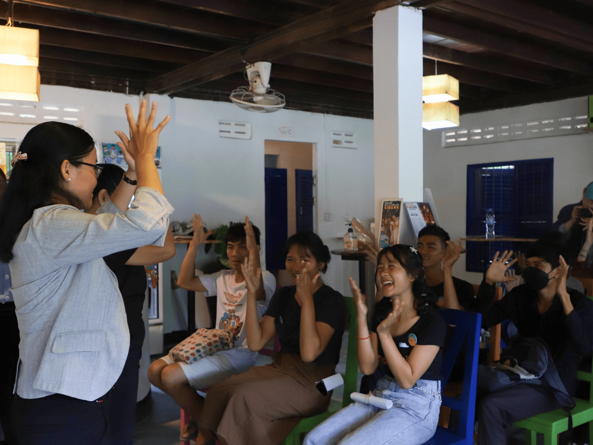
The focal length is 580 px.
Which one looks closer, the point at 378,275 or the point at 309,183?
the point at 378,275

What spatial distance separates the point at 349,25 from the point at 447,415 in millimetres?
2410

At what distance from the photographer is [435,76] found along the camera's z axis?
4479 millimetres

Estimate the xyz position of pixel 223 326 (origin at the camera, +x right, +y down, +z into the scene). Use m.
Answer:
(-0.41, 0.58, 3.25)

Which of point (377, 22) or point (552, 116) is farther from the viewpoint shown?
point (552, 116)

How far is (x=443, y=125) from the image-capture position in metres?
4.93

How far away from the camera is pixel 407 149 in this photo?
3.43 metres

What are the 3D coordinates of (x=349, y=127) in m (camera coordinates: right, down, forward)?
(0.69, -1.22, 7.49)

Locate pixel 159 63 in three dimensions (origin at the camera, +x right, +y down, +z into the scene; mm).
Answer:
(-1304, -1512, 5572)

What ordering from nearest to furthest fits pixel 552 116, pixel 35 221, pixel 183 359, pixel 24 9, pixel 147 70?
1. pixel 35 221
2. pixel 183 359
3. pixel 24 9
4. pixel 147 70
5. pixel 552 116

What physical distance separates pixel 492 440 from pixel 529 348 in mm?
441

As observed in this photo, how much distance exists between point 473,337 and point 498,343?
65 cm

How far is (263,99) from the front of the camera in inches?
179

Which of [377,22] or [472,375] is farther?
[377,22]

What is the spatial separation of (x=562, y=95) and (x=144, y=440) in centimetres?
564

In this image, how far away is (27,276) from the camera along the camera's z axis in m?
1.32

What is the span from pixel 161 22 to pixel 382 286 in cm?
279

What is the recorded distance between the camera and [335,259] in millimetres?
7364

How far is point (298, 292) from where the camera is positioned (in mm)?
2634

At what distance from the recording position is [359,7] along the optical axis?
3.60m

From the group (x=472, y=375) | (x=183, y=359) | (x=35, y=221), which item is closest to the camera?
(x=35, y=221)

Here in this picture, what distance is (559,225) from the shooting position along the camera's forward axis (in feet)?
17.5

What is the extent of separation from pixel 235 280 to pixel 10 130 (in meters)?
3.24
